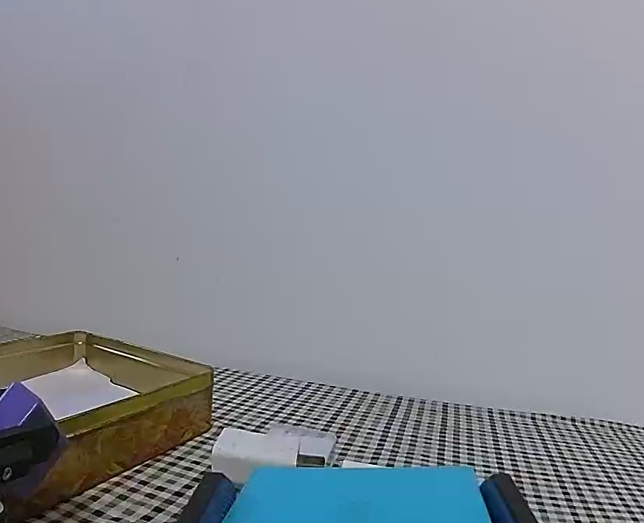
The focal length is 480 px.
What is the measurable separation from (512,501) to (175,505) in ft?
0.727

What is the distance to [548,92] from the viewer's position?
1.700ft

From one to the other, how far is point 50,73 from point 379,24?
0.503 m

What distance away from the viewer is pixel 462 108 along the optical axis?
1.766 ft

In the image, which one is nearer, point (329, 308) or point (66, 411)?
point (66, 411)

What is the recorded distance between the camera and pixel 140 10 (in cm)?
60.9

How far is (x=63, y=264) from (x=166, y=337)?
0.670ft

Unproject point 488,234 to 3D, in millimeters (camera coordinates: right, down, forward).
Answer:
(191, -36, 535)

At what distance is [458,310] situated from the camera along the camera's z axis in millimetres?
540

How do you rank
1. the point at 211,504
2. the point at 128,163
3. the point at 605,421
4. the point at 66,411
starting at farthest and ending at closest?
the point at 128,163 > the point at 605,421 > the point at 66,411 > the point at 211,504

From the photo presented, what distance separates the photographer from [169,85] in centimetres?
60.4

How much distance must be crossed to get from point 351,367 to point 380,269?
0.122 meters

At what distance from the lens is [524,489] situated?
1.005ft

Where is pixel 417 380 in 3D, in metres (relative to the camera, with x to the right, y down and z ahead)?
(0.114, 0.140, 0.547)

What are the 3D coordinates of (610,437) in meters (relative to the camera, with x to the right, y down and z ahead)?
(0.326, 0.185, 0.443)

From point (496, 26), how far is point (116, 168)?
20.65 inches

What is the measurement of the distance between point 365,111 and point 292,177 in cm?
11.7

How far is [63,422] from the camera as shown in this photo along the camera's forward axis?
0.229 metres

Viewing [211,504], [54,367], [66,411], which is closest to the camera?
[211,504]

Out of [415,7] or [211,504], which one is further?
[415,7]

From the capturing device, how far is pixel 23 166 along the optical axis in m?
0.649

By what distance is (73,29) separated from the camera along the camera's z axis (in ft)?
2.076

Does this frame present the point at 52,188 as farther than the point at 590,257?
Yes
